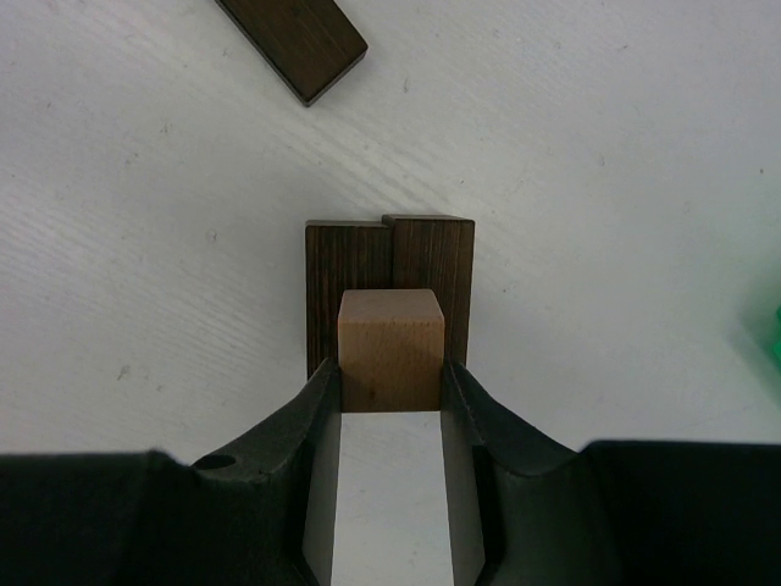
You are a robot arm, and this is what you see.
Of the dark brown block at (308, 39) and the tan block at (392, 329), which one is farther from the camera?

The dark brown block

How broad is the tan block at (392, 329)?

Approx. 29 mm

